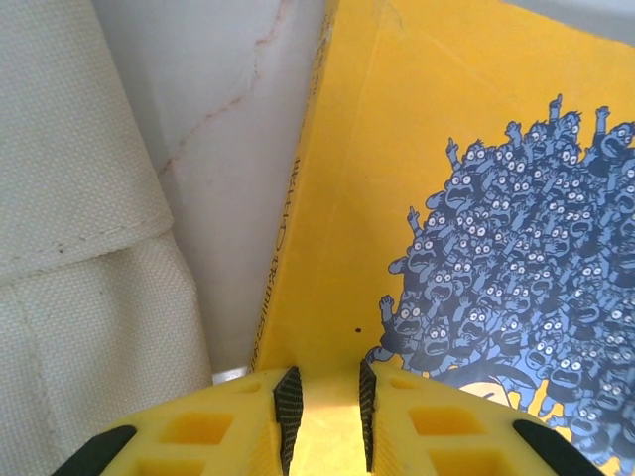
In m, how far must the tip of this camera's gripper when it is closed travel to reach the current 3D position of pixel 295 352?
0.011

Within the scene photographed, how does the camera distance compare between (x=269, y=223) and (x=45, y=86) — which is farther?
(x=269, y=223)

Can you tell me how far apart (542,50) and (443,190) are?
38 millimetres

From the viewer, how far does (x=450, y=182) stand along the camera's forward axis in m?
0.088

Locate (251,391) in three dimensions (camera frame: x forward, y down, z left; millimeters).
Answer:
(75, 30, 13)

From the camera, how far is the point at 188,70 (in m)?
0.074

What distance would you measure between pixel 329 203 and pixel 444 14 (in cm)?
4.5

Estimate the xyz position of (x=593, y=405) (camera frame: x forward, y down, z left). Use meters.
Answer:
(0.106, 0.047, -0.076)

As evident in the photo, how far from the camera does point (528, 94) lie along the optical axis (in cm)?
8.7

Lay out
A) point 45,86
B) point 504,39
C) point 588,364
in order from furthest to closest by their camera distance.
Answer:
point 588,364, point 504,39, point 45,86

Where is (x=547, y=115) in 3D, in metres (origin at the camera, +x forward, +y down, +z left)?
(0.089, -0.028, -0.053)

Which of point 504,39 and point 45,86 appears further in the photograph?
point 504,39

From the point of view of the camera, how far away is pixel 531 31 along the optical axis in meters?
0.084

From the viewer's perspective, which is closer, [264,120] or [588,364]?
[264,120]

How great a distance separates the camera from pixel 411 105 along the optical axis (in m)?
0.083

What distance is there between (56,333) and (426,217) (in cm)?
7.9

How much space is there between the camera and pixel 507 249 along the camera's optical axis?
3.69 inches

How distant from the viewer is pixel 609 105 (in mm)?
91

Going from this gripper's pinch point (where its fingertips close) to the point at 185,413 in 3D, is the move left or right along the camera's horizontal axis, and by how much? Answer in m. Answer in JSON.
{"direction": "left", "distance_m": 0.025}

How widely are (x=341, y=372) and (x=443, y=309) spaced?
1.12 inches

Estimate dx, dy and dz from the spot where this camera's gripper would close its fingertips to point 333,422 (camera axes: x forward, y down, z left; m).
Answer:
(0.001, 0.011, -0.002)

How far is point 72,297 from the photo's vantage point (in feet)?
0.240

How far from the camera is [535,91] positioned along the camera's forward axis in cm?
8.7

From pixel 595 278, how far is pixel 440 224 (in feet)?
0.153

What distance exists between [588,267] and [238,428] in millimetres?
92

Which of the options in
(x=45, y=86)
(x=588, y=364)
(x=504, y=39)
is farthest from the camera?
(x=588, y=364)
